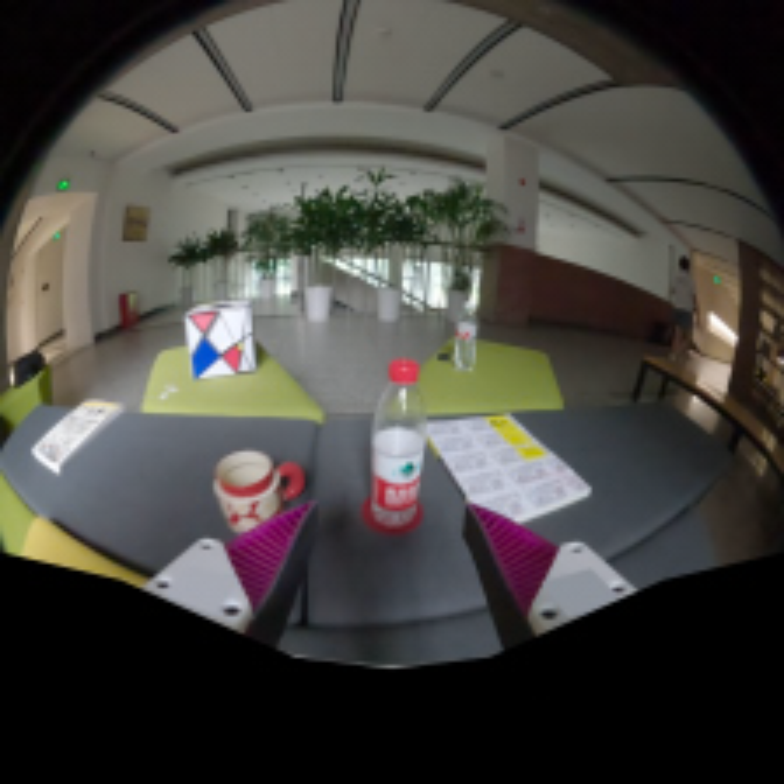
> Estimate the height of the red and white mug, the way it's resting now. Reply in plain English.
The red and white mug rises 93 millimetres from the table.
